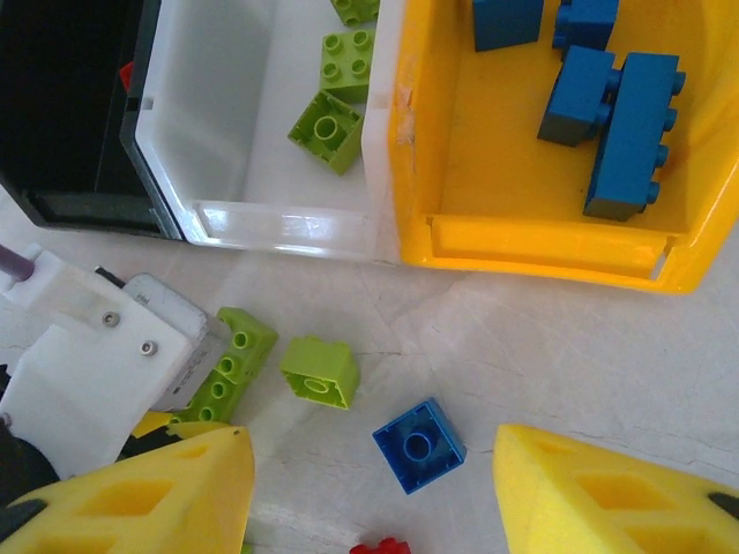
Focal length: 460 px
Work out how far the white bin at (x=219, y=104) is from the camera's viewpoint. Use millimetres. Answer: 245 mm.
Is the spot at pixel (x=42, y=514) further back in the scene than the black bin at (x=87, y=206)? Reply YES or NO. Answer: NO.
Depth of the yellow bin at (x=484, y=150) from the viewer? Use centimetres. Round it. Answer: 23 cm.
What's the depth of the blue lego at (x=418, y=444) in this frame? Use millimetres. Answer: 213 mm.
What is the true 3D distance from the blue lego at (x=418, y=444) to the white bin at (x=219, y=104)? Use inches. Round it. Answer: 8 in.
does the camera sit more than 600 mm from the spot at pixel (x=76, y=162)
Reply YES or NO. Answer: NO.
